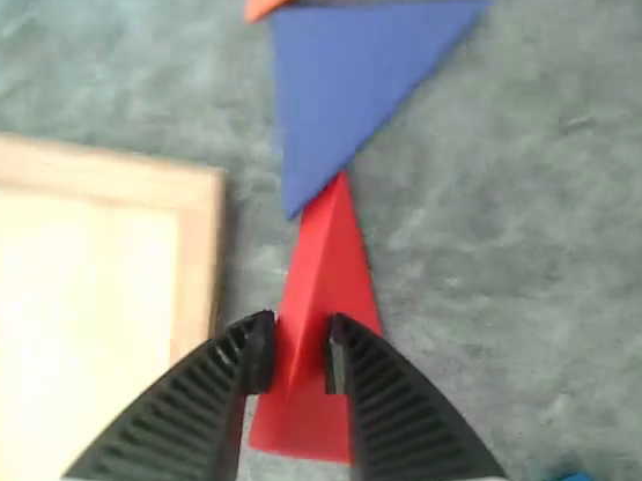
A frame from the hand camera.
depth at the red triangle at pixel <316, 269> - 120 mm
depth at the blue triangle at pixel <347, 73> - 120 mm
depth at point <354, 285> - 132 mm
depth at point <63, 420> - 153 mm
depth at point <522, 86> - 123 mm
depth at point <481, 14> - 118 mm
